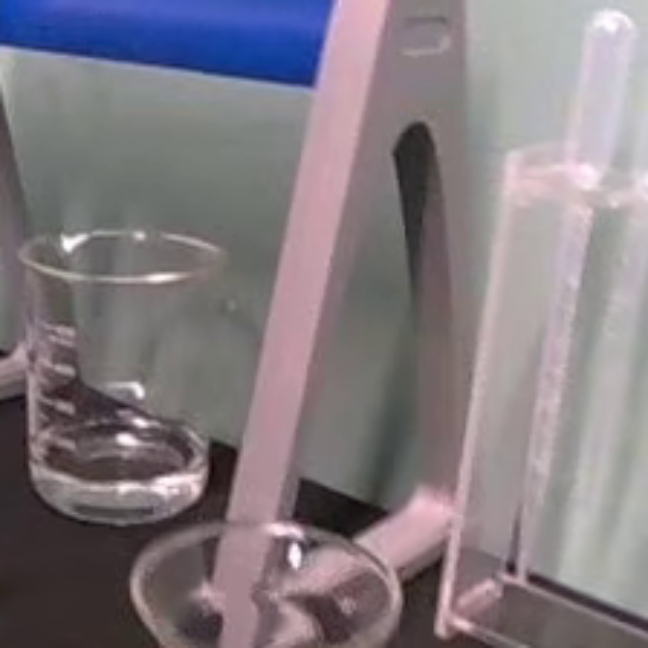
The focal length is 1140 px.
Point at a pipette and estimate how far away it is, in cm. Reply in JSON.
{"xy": [597, 105], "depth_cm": 36.7}
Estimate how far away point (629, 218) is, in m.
0.415
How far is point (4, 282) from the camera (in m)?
0.716
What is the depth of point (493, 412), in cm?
41.4
